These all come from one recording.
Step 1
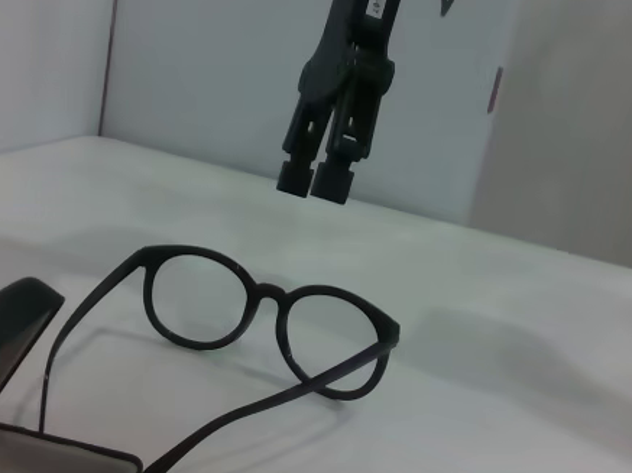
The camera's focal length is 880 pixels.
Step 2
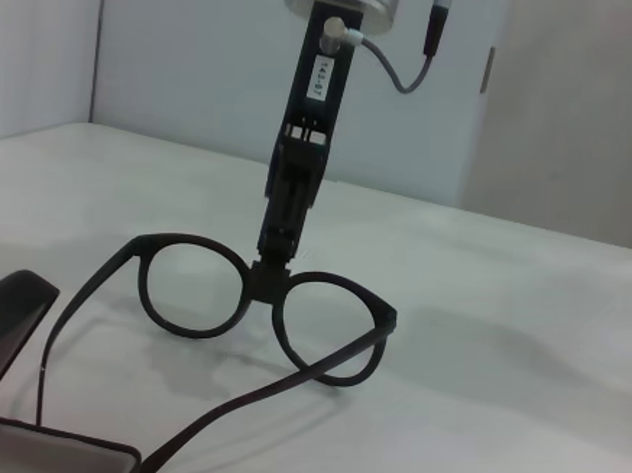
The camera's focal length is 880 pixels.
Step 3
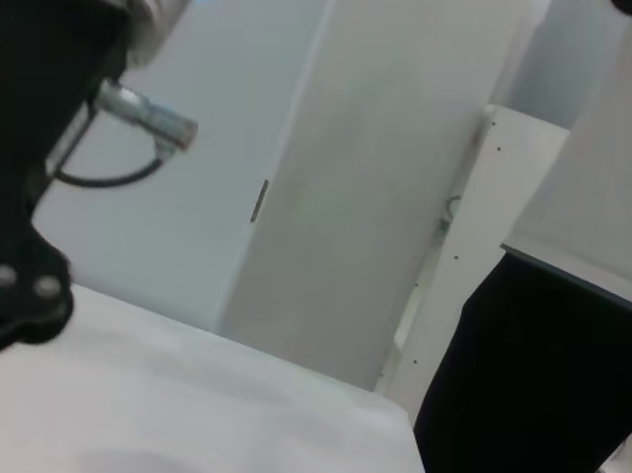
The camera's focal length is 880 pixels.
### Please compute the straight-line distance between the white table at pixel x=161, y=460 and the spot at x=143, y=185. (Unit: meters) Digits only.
0.348

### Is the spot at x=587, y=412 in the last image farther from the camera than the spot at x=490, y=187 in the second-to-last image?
No

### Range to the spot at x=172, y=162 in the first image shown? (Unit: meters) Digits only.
0.876

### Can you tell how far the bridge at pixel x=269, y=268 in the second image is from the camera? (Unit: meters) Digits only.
0.439

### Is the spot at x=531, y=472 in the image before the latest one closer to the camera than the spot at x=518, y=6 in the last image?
Yes

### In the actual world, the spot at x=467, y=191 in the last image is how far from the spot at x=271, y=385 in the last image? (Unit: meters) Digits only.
1.119

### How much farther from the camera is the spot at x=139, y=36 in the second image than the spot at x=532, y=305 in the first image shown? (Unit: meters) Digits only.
0.225

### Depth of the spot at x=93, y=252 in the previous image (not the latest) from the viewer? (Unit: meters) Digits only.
0.565

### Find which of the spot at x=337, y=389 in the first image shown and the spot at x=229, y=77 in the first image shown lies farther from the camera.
spot at x=229, y=77 in the first image shown

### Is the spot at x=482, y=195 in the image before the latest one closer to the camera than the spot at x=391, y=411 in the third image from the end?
No

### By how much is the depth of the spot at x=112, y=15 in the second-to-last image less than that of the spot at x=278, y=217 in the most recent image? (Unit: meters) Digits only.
0.862

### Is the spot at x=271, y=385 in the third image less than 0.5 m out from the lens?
No

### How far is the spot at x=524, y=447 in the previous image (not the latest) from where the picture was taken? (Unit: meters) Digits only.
0.424

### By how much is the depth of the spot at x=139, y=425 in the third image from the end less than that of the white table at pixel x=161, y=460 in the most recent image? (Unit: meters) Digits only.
0.140

